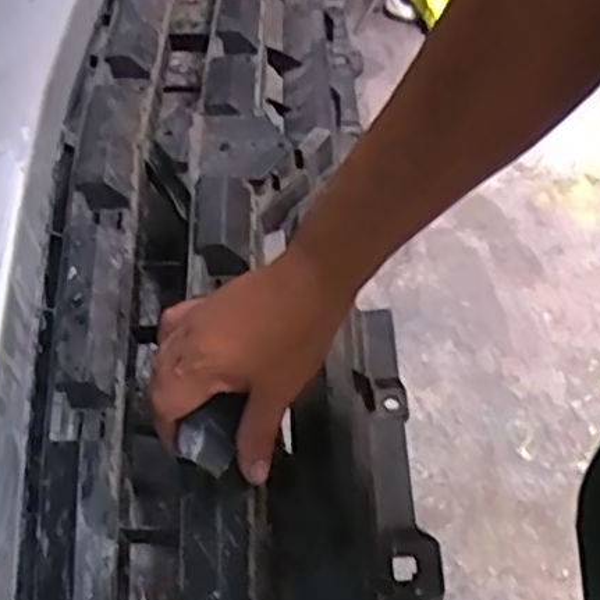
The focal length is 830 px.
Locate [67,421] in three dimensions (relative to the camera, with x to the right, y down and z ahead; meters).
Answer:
(-0.150, 0.078, 0.522)

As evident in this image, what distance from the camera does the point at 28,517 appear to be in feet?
1.580

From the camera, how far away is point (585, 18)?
0.411 m

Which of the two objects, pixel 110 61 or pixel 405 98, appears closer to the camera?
pixel 405 98

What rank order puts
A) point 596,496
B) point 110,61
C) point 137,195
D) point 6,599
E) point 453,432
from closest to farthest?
point 6,599, point 137,195, point 110,61, point 596,496, point 453,432

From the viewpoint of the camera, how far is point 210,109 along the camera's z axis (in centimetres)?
69.0

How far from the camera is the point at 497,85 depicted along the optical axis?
1.384 ft

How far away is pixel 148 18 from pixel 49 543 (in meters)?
0.482

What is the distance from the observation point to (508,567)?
4.237 feet

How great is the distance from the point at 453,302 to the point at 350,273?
1181 mm

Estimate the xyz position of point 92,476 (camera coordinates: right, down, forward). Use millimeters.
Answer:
(-127, 108, 495)

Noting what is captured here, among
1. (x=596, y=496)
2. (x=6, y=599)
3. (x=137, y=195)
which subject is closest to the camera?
(x=6, y=599)

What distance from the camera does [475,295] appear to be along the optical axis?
1647mm

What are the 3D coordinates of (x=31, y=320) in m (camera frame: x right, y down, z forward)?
(-0.178, 0.014, 0.539)

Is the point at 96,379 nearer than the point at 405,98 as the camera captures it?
No

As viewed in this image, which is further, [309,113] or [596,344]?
[596,344]

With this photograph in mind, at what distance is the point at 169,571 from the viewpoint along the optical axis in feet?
1.733

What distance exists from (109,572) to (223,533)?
7.2 cm

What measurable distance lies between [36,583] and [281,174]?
351 mm

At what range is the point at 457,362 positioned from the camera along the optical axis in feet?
5.076

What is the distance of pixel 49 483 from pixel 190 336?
125mm

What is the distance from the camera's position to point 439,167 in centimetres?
44.4

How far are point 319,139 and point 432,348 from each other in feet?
2.891
